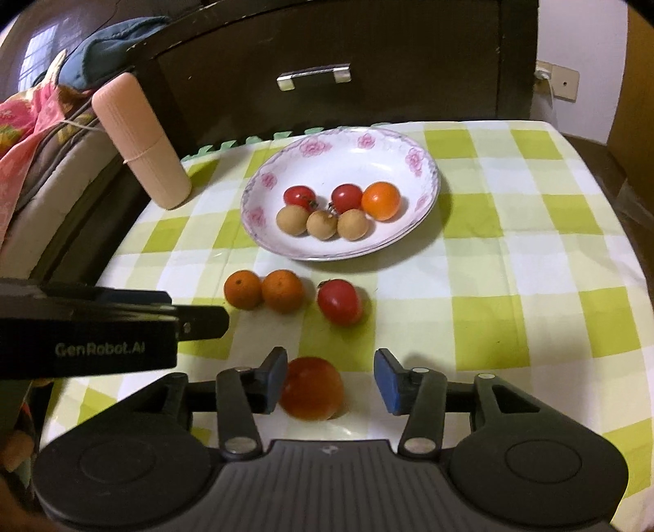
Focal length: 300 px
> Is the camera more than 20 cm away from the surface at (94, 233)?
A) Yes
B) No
A
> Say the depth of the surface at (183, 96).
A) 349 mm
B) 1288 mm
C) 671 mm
A
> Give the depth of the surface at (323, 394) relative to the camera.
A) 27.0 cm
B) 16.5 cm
B
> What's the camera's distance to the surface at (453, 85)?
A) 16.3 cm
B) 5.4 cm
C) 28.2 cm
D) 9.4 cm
C
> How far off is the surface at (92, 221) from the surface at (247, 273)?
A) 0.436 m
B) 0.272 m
B
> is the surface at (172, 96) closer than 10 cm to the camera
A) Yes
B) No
B
